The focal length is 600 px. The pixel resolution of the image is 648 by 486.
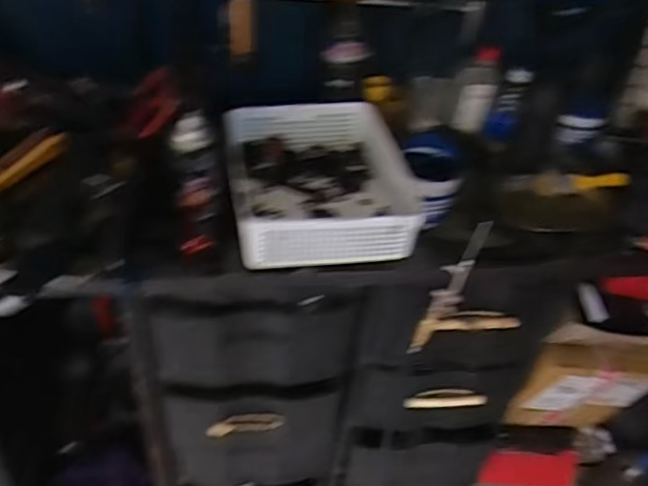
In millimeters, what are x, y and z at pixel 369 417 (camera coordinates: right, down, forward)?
(86, 334, 1148)

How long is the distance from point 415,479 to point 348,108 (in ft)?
2.95

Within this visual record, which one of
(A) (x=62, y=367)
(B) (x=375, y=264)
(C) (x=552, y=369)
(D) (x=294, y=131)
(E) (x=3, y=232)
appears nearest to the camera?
(E) (x=3, y=232)

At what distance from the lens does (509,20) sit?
104.9 cm

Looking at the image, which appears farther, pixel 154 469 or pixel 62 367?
pixel 62 367

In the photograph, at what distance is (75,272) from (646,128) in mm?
1020

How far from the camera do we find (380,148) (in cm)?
95.1

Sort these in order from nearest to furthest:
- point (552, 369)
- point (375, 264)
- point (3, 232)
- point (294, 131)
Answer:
point (3, 232)
point (375, 264)
point (294, 131)
point (552, 369)

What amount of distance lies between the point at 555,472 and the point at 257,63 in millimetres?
1195

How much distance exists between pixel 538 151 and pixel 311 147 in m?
0.44

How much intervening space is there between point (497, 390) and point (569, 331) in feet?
0.65

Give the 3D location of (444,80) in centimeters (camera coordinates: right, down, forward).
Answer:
(22.3, -30.1, 111.6)

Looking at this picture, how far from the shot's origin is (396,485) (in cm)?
140.5

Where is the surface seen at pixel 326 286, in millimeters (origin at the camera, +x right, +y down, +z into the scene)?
(3, 63, 866)

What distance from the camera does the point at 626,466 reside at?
140.2cm

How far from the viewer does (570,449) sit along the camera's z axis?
150.1 centimetres

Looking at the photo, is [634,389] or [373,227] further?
[634,389]

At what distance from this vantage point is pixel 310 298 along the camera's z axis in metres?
0.87

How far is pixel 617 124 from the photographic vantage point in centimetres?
113.6

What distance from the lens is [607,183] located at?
1.03m

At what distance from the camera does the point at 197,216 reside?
0.89 metres

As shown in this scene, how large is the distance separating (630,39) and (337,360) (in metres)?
0.76
